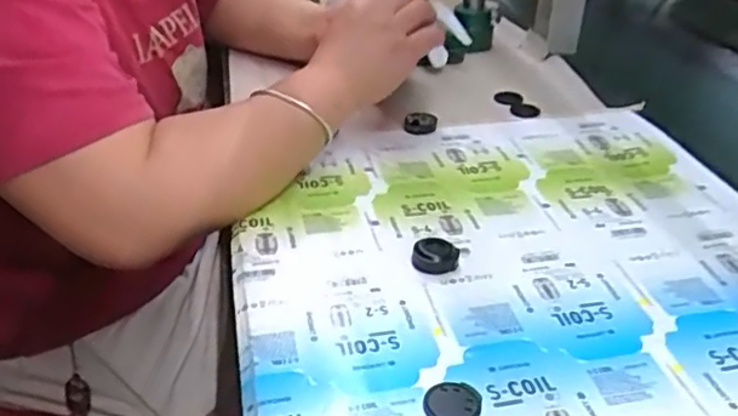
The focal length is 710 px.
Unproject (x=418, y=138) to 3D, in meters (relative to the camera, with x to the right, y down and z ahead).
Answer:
(0.045, -0.062, 0.638)

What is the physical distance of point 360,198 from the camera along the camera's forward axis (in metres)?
0.548

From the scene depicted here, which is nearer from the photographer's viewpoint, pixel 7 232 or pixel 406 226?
pixel 406 226

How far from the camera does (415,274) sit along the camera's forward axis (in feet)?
1.524

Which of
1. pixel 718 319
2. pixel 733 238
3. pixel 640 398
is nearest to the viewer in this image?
pixel 640 398

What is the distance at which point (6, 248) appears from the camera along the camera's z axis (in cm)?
60.8

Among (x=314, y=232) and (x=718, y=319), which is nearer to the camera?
(x=718, y=319)

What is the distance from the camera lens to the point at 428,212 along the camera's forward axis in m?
0.534

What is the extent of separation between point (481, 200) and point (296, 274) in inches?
6.60

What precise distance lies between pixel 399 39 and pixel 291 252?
0.215m

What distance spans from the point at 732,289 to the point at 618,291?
0.075 m

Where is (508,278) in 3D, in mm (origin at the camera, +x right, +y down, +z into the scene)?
(92, 46, 462)

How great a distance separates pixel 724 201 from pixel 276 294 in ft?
1.136

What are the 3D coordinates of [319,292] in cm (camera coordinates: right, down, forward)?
(-3.2, 5.5, 45.6)

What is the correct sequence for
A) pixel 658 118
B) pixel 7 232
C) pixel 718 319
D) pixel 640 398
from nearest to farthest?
pixel 640 398
pixel 718 319
pixel 7 232
pixel 658 118

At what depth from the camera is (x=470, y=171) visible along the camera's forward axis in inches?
23.12

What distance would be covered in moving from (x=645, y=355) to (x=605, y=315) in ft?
0.128

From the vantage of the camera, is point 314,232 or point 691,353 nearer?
point 691,353

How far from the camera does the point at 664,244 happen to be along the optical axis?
0.493 metres

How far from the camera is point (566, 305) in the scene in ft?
1.447

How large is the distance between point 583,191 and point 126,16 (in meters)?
0.408

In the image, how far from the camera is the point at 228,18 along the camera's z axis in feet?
2.846

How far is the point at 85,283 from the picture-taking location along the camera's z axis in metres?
0.620
